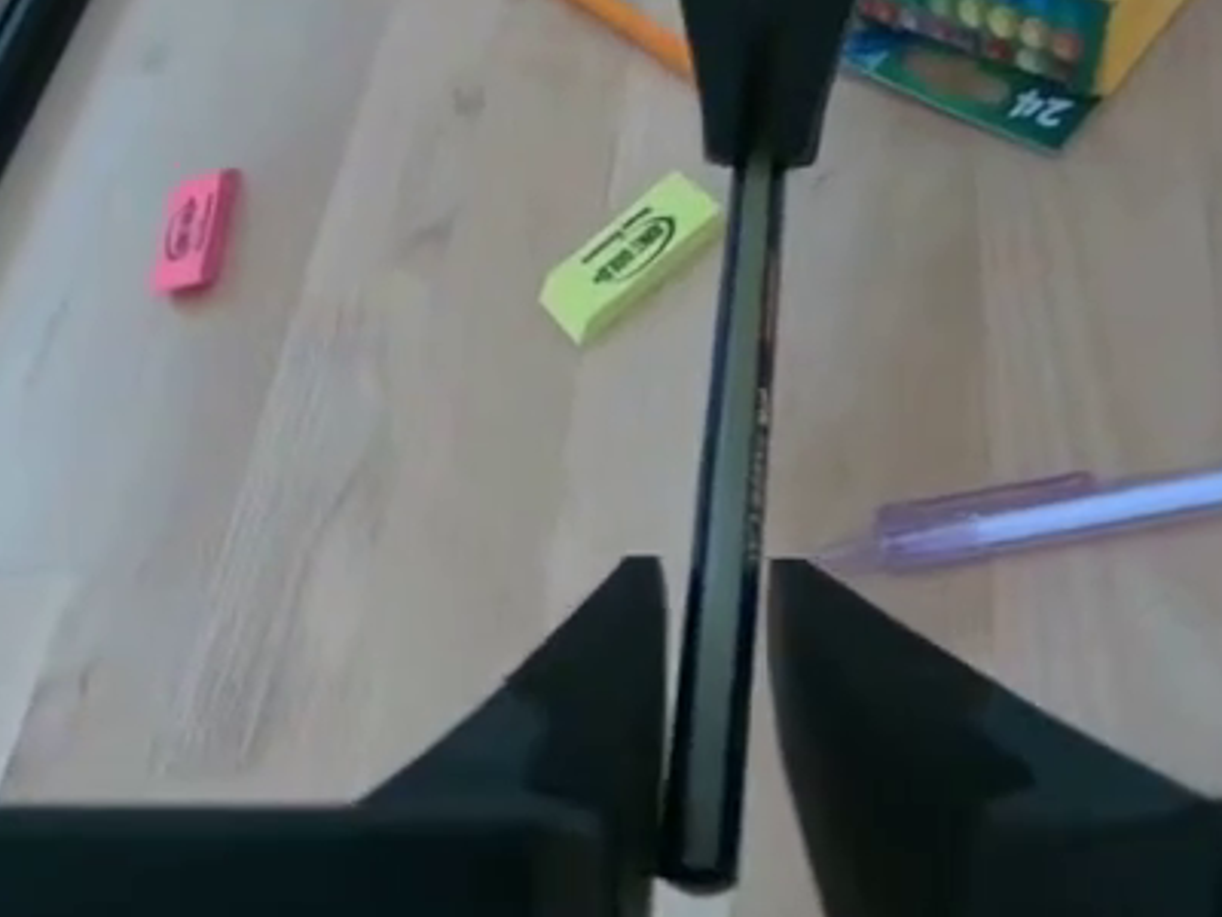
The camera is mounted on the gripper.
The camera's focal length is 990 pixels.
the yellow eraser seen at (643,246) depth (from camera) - 25 centimetres
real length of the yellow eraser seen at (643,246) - 5 centimetres
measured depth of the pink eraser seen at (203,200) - 31 centimetres
